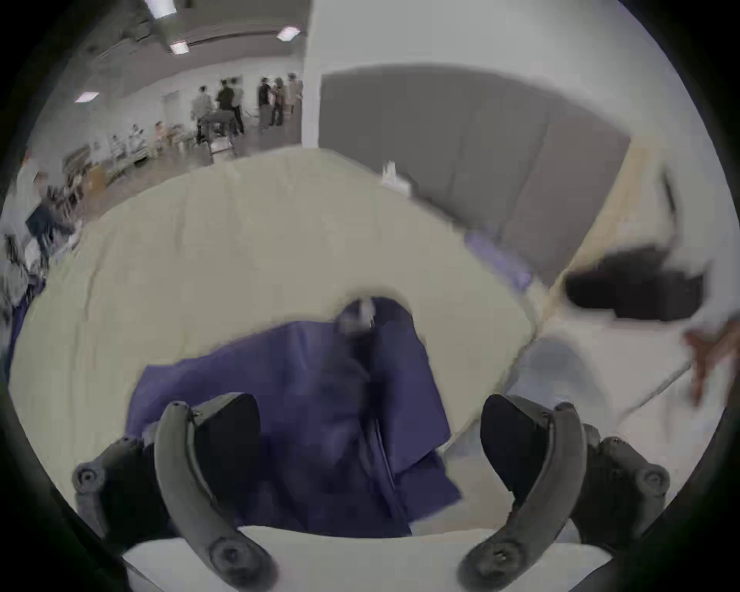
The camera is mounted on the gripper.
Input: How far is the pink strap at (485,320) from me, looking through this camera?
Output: Not in frame.
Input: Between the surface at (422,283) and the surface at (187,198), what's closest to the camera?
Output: The surface at (422,283).
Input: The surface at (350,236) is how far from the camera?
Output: 351 millimeters.
